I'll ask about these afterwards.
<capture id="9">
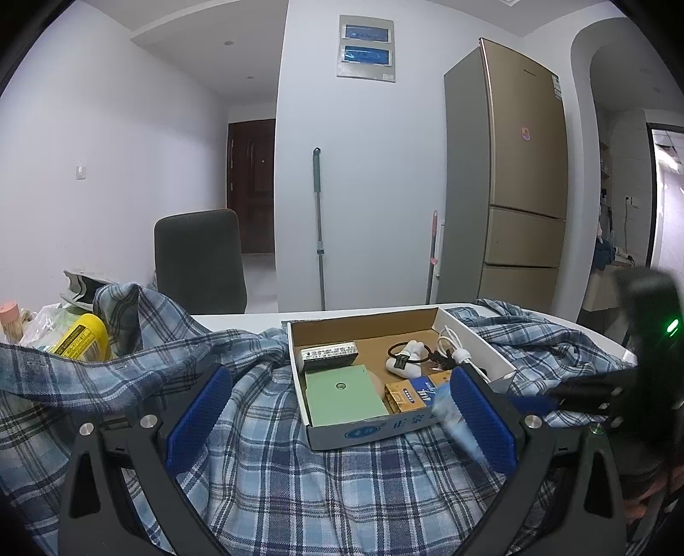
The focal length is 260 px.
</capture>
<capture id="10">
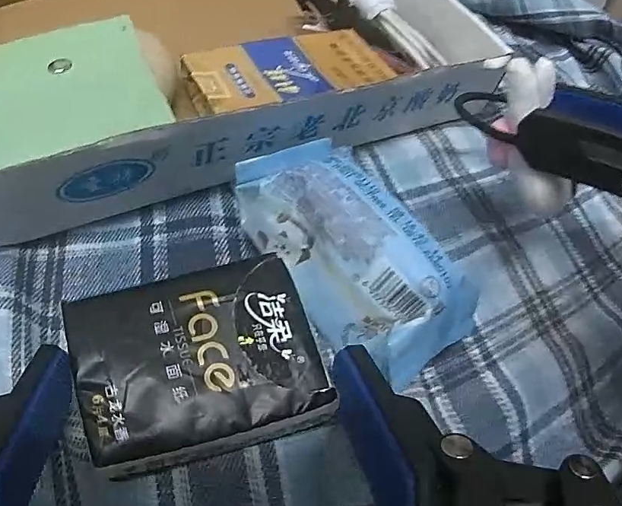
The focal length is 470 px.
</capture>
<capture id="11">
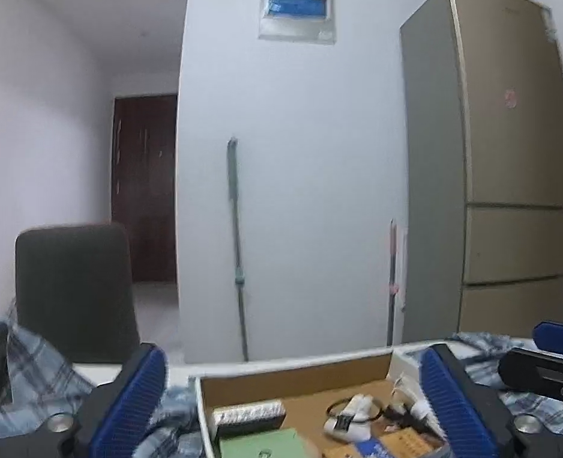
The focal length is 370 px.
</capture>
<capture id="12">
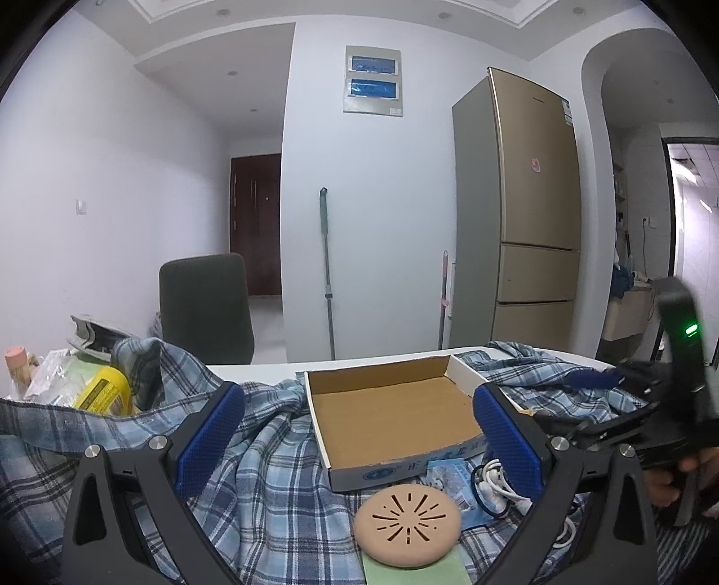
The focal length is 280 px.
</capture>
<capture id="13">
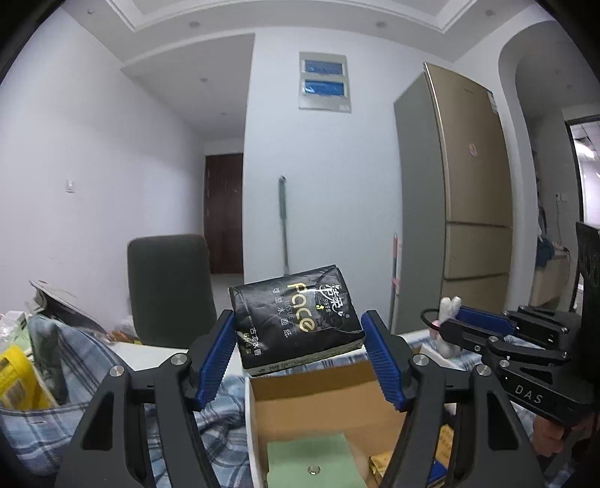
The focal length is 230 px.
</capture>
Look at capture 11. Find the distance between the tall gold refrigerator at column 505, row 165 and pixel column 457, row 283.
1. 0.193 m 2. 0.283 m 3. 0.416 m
3
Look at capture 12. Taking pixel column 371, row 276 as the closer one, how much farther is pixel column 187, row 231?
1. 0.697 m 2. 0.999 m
2
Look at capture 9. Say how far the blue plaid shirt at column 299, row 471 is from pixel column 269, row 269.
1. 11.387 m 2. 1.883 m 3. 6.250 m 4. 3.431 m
4
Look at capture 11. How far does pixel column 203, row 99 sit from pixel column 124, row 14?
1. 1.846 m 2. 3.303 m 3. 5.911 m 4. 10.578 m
1
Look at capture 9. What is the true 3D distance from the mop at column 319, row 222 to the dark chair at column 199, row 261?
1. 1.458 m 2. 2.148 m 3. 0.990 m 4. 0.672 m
4
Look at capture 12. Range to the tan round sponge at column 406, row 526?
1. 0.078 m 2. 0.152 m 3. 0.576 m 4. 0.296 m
2
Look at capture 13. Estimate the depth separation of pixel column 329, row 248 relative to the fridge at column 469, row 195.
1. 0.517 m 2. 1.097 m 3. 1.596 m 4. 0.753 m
1
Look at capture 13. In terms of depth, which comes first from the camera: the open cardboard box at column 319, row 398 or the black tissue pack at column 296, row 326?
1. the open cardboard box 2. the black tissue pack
2
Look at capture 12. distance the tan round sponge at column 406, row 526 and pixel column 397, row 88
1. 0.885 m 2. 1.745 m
2
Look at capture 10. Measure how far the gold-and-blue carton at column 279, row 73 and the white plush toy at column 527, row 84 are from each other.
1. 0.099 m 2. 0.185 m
1
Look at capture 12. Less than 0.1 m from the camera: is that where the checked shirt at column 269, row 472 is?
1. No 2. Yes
1
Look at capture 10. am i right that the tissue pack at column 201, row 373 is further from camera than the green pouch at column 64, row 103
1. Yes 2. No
2
